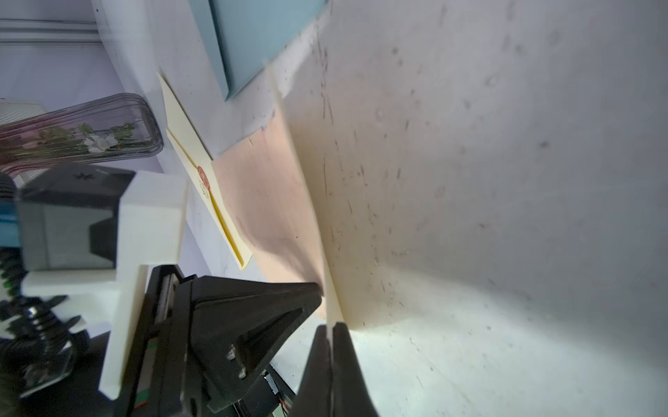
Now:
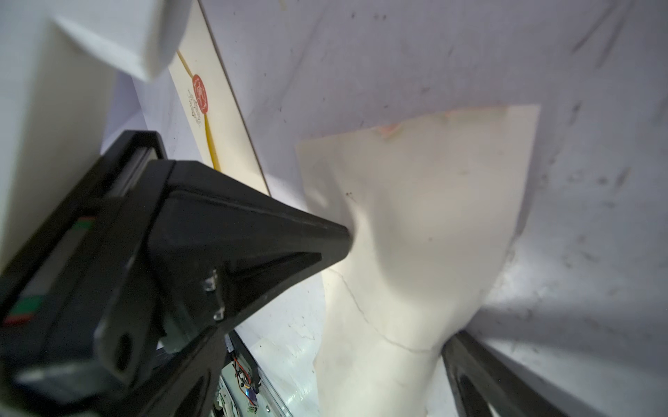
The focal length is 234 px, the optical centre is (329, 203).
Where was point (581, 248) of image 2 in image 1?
[371, 209]
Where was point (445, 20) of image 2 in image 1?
[282, 111]
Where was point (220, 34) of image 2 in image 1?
[203, 138]
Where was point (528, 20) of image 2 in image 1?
[305, 106]
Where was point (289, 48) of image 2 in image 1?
[234, 138]
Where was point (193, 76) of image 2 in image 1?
[197, 167]
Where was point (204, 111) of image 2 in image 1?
[208, 188]
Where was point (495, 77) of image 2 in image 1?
[307, 133]
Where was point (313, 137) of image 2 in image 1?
[261, 187]
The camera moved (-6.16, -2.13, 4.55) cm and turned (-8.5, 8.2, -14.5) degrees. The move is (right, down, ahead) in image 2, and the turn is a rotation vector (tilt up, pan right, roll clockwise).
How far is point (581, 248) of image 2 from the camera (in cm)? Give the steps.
Same point in image 1: (371, 209)
Lens distortion: small
Without the rotation = (371, 209) rotated by (8.5, -8.2, 14.5) degrees = (339, 181)
Disparity in x = 339 - 581 = -242 px
Pixels from centre = 339 - 329 = 10 px
Depth = (focal length × move right - pixels from centre × move ahead) / disparity = (234 × (-6.16) - 10 × 4.55) / (-242) = (-1441.44 - 45.5) / (-242) = -1486.94 / (-242) = 6.1 cm
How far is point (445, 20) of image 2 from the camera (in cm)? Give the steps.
Same point in image 1: (282, 111)
Lens distortion: small, but non-square pixels can throw off triangulation
Estimated depth ≈ 6.8 cm
